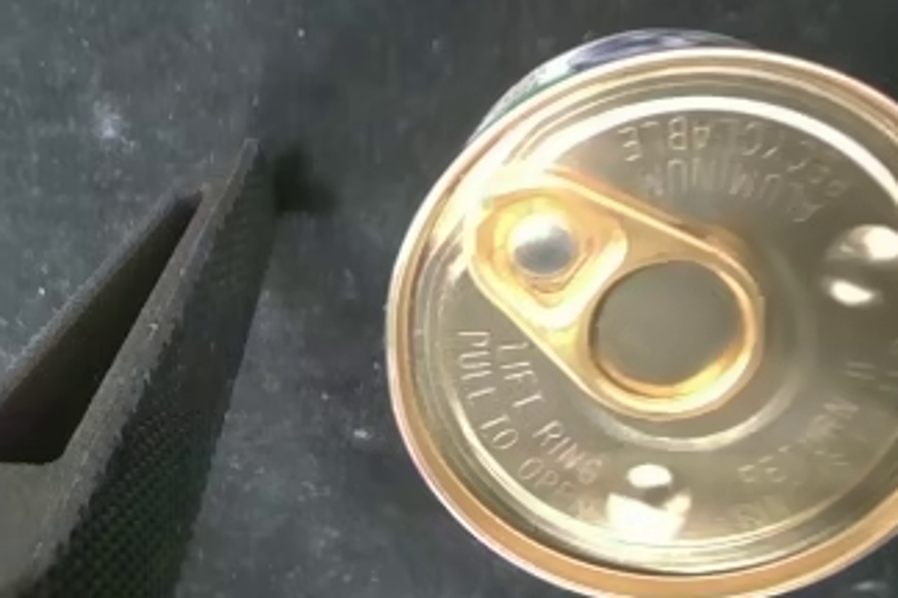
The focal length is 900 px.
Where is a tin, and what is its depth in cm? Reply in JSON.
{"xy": [697, 300], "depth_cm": 9.5}
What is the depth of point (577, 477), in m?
0.101
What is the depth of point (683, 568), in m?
0.102
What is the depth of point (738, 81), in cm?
8.9
